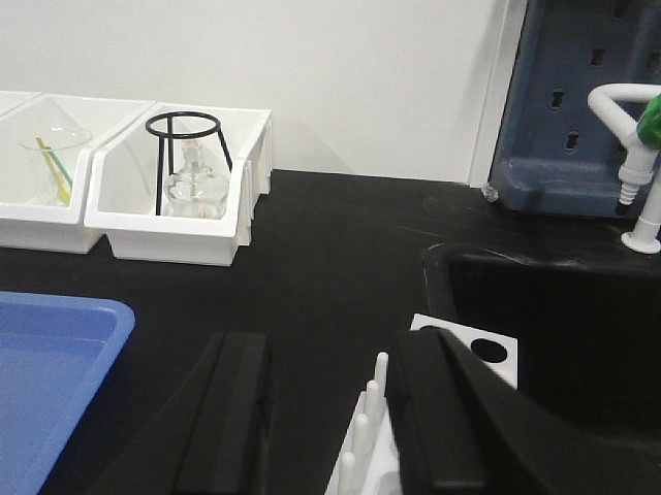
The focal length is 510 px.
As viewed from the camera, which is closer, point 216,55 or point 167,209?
point 167,209

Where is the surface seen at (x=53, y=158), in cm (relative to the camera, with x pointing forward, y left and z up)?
(57.1, 30.5, 8.3)

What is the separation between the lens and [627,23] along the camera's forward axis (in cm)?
62.1

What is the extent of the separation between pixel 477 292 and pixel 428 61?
1.039 ft

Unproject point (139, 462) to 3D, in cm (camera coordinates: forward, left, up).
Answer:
(7.3, 2.7, -3.2)

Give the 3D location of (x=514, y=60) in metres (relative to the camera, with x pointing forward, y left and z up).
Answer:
(0.670, -0.241, 0.225)

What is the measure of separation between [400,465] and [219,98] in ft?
2.319

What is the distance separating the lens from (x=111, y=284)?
52.4 centimetres

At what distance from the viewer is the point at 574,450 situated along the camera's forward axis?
0.233 ft

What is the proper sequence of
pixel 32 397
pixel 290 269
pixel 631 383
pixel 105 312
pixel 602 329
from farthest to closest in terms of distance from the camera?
pixel 631 383, pixel 602 329, pixel 290 269, pixel 105 312, pixel 32 397

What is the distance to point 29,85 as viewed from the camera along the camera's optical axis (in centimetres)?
75.1

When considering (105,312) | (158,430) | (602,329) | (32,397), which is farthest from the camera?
(602,329)

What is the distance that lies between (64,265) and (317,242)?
27.5 cm

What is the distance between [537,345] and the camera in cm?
63.6

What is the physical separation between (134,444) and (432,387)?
0.168 feet

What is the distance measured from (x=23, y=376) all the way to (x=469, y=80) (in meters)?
0.611

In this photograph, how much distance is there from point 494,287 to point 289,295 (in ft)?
0.789

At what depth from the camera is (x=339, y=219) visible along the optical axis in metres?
0.661

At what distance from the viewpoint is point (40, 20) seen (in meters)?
0.701

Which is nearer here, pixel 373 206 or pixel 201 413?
pixel 201 413

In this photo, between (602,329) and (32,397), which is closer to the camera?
(32,397)

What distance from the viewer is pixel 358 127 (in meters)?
0.745

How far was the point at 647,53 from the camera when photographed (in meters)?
0.638
